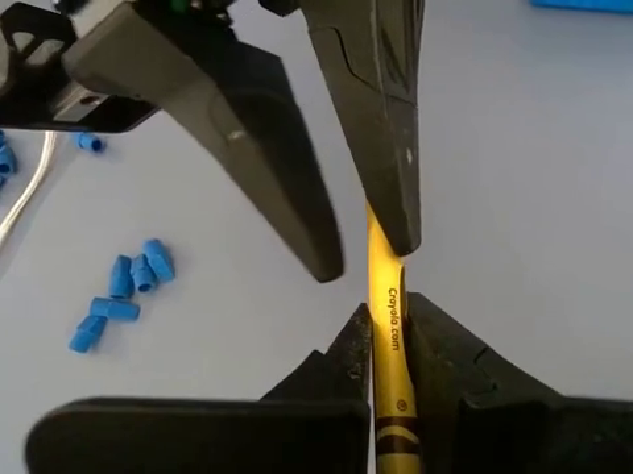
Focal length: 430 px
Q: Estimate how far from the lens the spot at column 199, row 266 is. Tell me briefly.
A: The depth of the spot at column 199, row 266 is 24.6 cm.
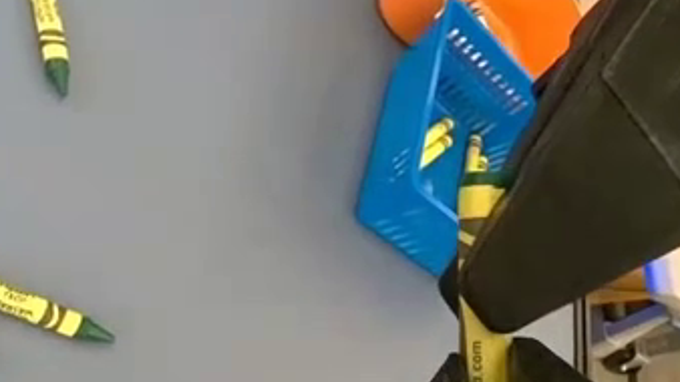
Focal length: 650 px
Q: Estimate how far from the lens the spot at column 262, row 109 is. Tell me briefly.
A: The depth of the spot at column 262, row 109 is 33.0 cm.
